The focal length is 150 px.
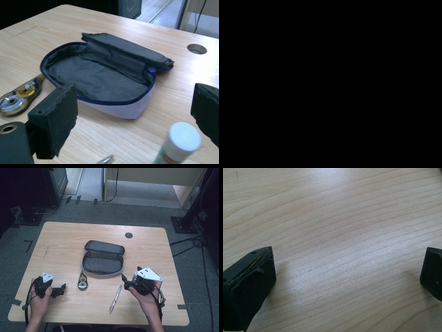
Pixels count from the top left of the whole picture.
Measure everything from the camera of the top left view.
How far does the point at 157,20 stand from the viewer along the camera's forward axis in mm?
1929

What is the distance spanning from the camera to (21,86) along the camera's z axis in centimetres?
28.5

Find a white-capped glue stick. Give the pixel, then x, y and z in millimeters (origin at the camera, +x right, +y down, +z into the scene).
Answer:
(178,141), at (57, 49, 117)

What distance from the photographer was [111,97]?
260 millimetres

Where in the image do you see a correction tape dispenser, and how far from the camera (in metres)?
(18, 95), 0.272 metres

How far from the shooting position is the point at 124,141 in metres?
0.215

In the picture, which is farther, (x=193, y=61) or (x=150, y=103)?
(x=193, y=61)

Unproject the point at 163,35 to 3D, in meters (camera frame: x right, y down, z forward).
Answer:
(0.159, -0.135, 0.422)

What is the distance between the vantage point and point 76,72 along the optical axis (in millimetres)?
313

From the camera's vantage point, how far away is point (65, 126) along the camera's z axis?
79mm

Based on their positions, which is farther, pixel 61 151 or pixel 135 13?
pixel 135 13

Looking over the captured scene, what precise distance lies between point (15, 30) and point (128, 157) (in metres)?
0.493

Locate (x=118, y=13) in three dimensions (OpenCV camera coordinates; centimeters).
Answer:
(8.5, -66.5, 143.1)

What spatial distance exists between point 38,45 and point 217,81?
0.439 m

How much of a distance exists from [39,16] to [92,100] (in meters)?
0.472

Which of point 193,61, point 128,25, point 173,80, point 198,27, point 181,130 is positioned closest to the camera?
point 181,130

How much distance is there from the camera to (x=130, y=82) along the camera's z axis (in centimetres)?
28.5

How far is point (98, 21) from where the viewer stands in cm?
50.6

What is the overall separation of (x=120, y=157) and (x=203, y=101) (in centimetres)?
15.8
